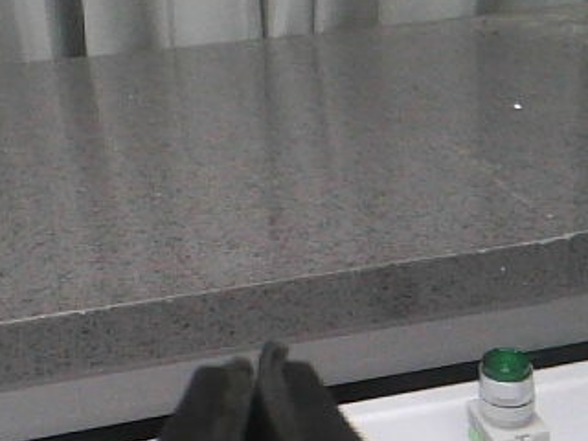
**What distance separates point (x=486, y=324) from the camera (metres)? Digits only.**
0.572

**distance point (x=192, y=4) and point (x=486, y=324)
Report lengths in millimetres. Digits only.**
661

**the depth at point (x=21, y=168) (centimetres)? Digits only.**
72.3

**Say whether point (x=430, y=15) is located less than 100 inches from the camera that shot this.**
yes

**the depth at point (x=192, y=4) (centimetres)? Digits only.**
109.2

